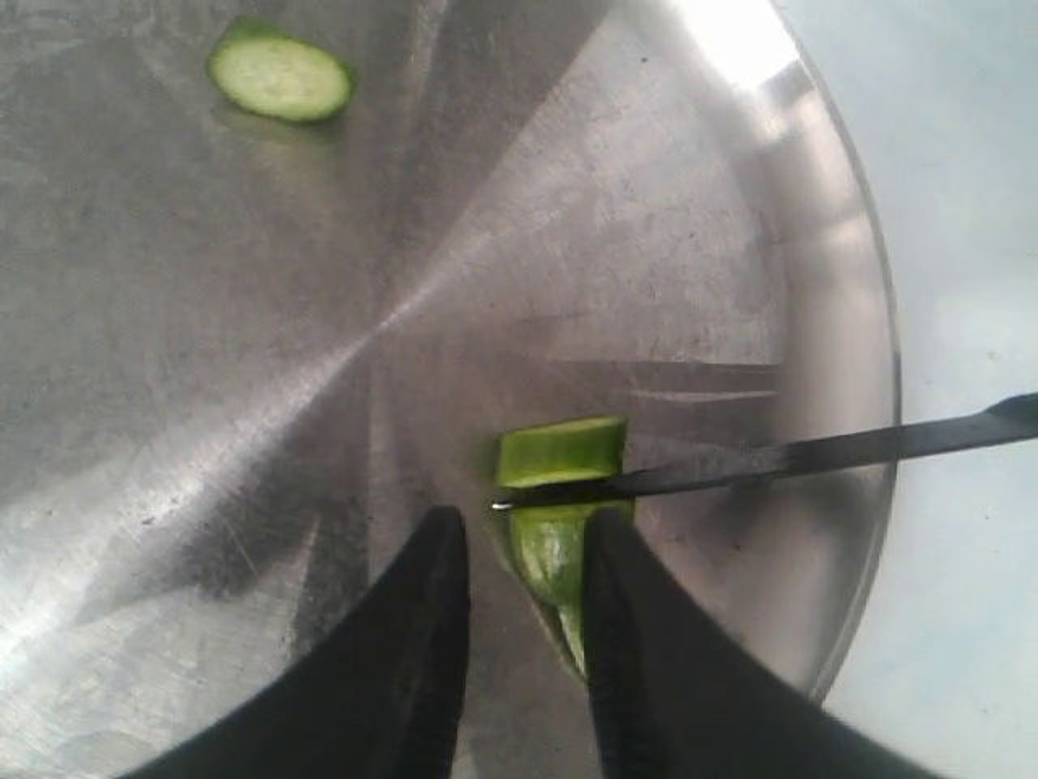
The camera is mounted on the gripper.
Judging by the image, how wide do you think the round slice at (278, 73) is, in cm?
1.7 centimeters

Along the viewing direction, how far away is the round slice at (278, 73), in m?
0.158 meters

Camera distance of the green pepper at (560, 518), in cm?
15.6 centimeters

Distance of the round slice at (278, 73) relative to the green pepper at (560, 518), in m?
0.103 meters

